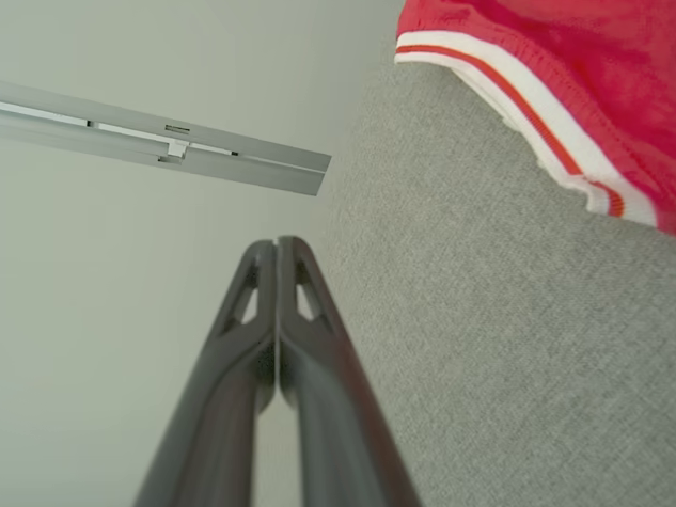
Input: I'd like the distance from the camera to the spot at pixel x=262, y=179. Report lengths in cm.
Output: ~82.3 cm
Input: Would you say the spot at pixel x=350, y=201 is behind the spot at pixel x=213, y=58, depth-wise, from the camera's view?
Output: no
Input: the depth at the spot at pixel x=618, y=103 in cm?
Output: ~16.2 cm
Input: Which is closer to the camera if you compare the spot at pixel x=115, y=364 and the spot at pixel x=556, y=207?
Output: the spot at pixel x=556, y=207
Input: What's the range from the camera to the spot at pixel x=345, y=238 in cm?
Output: ~37.1 cm
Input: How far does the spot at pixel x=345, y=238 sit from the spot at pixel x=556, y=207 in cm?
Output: ~18.5 cm
